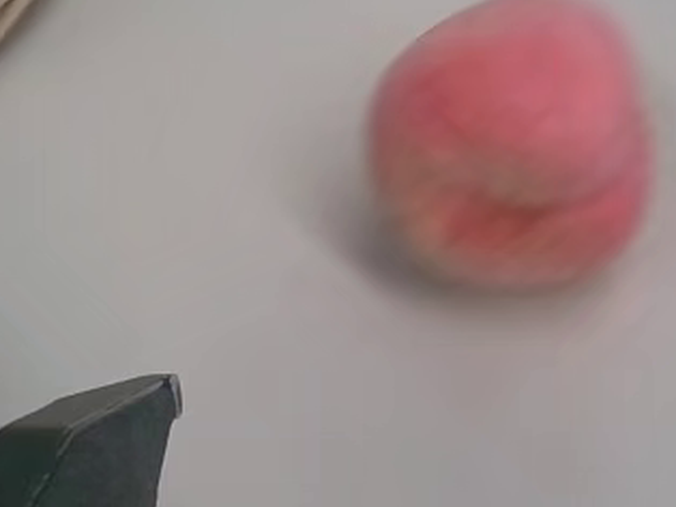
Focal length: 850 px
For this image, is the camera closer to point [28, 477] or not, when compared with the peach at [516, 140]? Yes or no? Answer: Yes.
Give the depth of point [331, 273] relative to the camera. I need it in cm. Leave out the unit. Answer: 19.7
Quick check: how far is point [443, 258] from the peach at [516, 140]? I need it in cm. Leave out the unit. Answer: 2.9
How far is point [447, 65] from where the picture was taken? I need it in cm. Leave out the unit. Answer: 16.1
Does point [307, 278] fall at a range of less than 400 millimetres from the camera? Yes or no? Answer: Yes.
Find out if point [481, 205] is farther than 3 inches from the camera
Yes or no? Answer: Yes.
